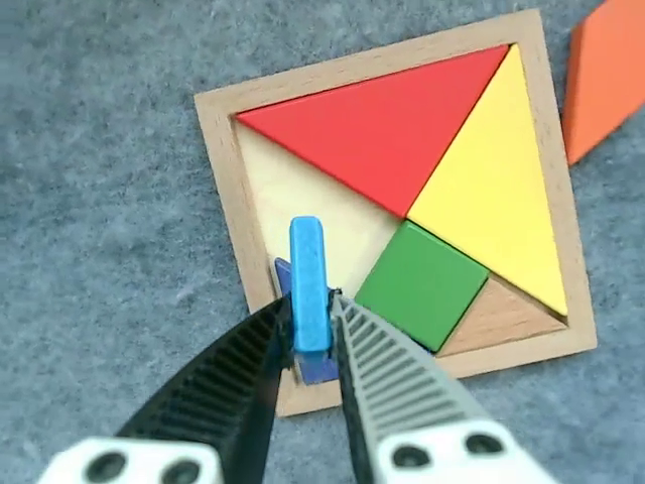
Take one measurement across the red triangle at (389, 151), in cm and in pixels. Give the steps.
Real span ≈ 4.8 cm
Edges: (371, 79), (406, 214)
Apparent span = √((406 − 371)² + (214 − 79)²) = 139 px
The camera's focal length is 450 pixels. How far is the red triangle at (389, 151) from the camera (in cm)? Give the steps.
Depth = focal length × real span / apparent span = 450 × 4.8 / 139 = 15.5 cm
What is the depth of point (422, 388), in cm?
9.1
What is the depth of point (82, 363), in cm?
17.7
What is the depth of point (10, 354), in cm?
17.7
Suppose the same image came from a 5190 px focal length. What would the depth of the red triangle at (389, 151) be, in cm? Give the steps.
Depth = focal length × real span / apparent span = 5190 × 4.8 / 139 = 179.2 cm
